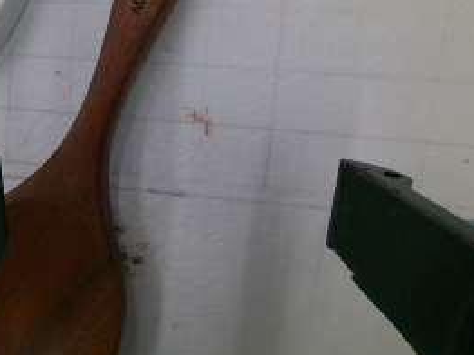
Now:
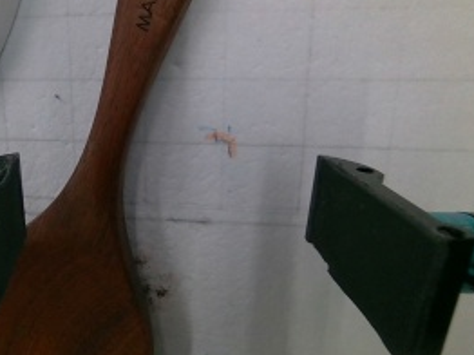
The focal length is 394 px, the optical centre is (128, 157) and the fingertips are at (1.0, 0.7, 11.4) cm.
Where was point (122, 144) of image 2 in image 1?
[111, 113]
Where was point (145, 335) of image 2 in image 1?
[119, 300]
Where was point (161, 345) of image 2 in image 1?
[133, 312]
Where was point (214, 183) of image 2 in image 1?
[191, 159]
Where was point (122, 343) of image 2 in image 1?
[96, 303]
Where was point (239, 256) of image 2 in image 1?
[210, 228]
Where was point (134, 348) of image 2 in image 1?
[107, 307]
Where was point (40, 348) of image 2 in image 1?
[20, 308]
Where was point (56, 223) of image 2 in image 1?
[46, 183]
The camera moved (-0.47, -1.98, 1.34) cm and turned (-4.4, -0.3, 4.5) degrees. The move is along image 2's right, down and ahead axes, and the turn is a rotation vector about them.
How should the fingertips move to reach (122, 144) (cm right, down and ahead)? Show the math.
In image 1: (111, 113)
Lens distortion: small
Corrected for the turn = (111, 113) rotated by (4.4, 0.3, -4.5) degrees = (108, 83)
Shift in y = 83 - 144 = -61 px
Pixels from centre = 83 - 157 = -74 px
Depth = (focal length * move down - pixels from centre * move ahead) / shift = (394 * (-1.98) - (-74) * 1.34) / (-61) = (-780.12 - (-99.16)) / (-61) = -680.96 / (-61) = 11.2 cm
Right of the camera = (x - centre x) * depth / focal length = (122 - 128) * 11.2 / 394 = -0.2 cm
Down from the camera = (y - centre y) * depth / focal length = (144 - 157) * 11.2 / 394 = -0.4 cm
Offset = (right, down, depth) - fingertips = (-0.2, -0.4, 11.2) - (1.0, 0.7, 11.4) = (-1.2, -1.1, -0.2) cm
Would closing now pinch that exact spot? maybe
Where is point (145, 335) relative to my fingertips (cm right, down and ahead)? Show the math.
In image 1: (119, 300)
Lens distortion: small
Corrected for the turn = (119, 300) rotated by (4.4, 0.3, -4.5) degrees = (131, 267)
Shift in y = 267 - 335 = -68 px
Pixels from centre = 267 - 157 = 110 px
Depth = (focal length * move down - pixels from centre * move ahead) / shift = (394 * (-1.98) - 110 * 1.34) / (-68) = (-780.12 - 147.4) / (-68) = -927.52 / (-68) = 13.6 cm
Right of the camera = (x - centre x) * depth / focal length = (145 - 128) * 13.6 / 394 = 0.6 cm
Down from the camera = (y - centre y) * depth / focal length = (335 - 157) * 13.6 / 394 = 6.1 cm
Offset = (right, down, depth) - fingertips = (0.6, 6.1, 13.6) - (1.0, 0.7, 11.4) = (-0.4, 5.4, 2.2) cm
Would closing now pinch that exact spot? no
